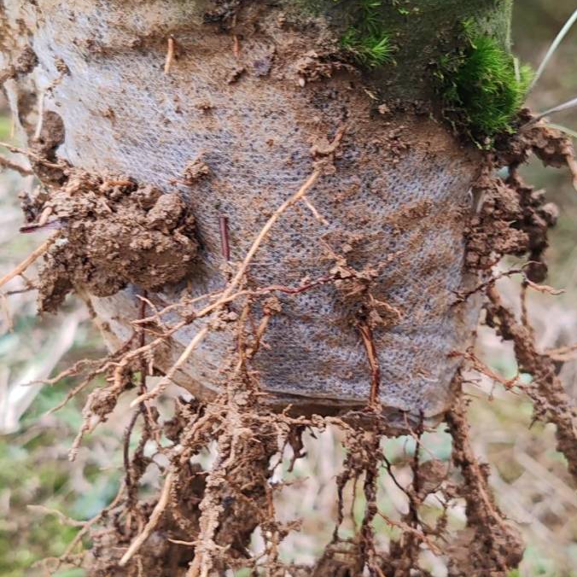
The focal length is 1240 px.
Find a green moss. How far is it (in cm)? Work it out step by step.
Pixel: (481, 84)
Edge pixels: (469, 21), (494, 136)
Span in pixels = sqrt((494 - 469)**2 + (136 - 21)**2) = 118 px
Physical span ~ 2.3 cm
Distance = focal length * physical span / span in pixels = 1240 * 2.3 / 118 = 24.2 cm
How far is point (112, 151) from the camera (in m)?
0.250
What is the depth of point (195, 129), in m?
0.238
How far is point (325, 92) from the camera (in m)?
0.232
